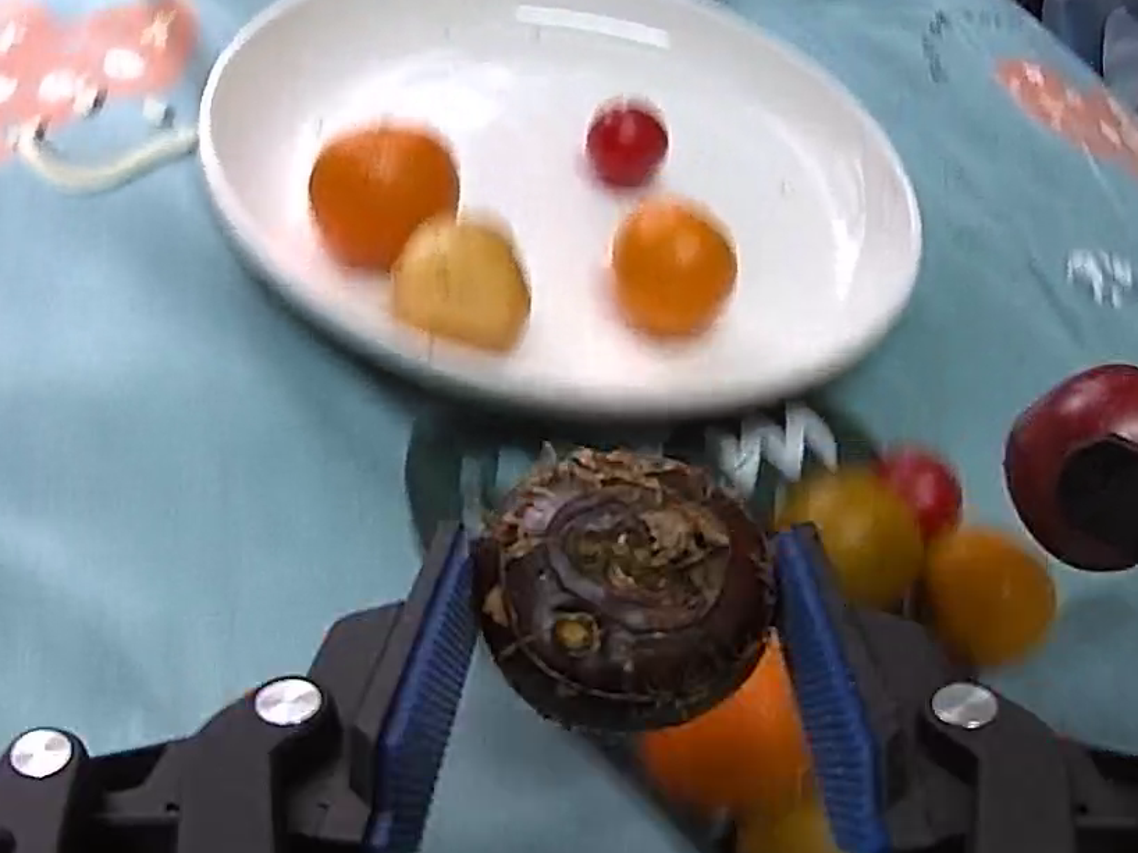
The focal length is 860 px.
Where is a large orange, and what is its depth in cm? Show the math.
Pixel: (380, 178)
Opposite edges: (322, 237), (437, 136)
Apparent size = √((437 - 322)² + (237 - 136)²) = 153 px
Real size ≈ 4.4 cm
Depth = focal length · real size / apparent size = 860 · 4.4 / 153 = 24.7 cm
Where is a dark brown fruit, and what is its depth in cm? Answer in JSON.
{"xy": [619, 574], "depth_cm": 10.8}
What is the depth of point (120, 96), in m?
0.282
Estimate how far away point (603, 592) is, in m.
0.107
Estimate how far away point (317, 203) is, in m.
0.232
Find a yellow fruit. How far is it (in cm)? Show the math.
Pixel: (457, 278)
Opposite edges: (396, 260), (530, 298)
Apparent size = √((530 - 396)² + (298 - 260)²) = 139 px
Real size ≈ 3.7 cm
Depth = focal length · real size / apparent size = 860 · 3.7 / 139 = 22.9 cm
